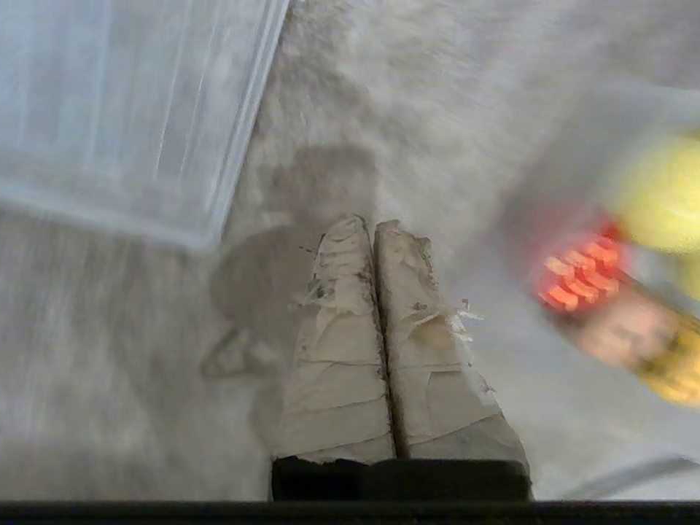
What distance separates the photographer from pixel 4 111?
22.8cm

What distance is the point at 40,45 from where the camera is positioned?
21.6 cm

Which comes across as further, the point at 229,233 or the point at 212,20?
the point at 229,233

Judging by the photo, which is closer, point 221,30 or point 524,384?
point 221,30

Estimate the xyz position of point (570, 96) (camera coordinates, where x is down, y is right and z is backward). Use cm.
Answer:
(-9.0, 12.0, -25.9)

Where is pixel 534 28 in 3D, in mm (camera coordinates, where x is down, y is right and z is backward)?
(-118, 93, -239)

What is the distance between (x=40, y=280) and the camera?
0.28 metres

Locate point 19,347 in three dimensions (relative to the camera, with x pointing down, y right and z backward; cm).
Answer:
(5.7, -22.1, -30.1)

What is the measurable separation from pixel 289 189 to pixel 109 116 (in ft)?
0.33

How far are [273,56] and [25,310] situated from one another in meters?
0.22

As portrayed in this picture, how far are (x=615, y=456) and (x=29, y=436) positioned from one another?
49.9cm

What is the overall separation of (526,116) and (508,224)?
6.2 cm

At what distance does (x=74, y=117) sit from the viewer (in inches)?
9.19

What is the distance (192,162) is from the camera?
25.2 centimetres

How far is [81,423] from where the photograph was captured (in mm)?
342

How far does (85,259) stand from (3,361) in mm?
107

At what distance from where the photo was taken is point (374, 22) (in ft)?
0.75

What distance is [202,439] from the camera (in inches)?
14.37

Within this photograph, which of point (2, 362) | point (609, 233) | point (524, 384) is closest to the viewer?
point (609, 233)

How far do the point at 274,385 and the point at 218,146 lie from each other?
0.592ft

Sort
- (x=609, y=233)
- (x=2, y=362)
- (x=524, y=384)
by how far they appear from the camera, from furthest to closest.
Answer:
(x=524, y=384), (x=2, y=362), (x=609, y=233)

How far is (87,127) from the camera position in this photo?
0.24m

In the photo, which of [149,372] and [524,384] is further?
[524,384]
